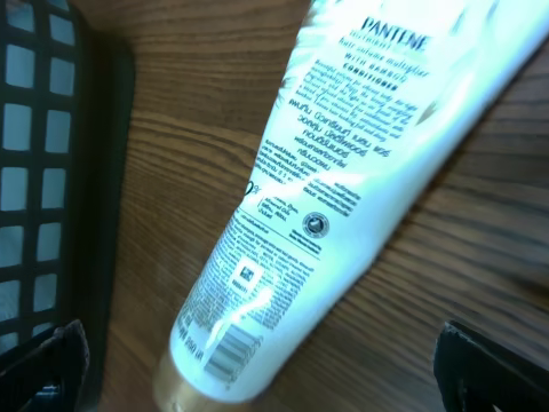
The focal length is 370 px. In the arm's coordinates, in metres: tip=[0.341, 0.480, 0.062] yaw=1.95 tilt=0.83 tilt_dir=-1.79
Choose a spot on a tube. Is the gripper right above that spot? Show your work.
Tube: pixel (403, 66)
Spot straight below the gripper: (373, 295)
Gap right in the image ~ 0.022 m
Gap up in the image ~ 0.075 m
Image right, in the arm's axes = (cos(yaw), sin(yaw)) = (cos(1.95), sin(1.95)) = (-0.370, 0.929)
Image up, in the arm's axes = (-sin(yaw), cos(yaw)) = (-0.929, -0.370)
Move = gap right * image right + gap up * image up = 0.022 * (-0.370, 0.929) + 0.075 * (-0.929, -0.370) = (-0.078, -0.007) m
Target = tip + move = (0.341, 0.480) + (-0.078, -0.007) = (0.263, 0.473) m
Length of the move = sqrt((-0.078)**2 + (-0.007)**2) = 0.078 m
Lined up (within 0.02 m)? 0.078 >= 0.02, so no
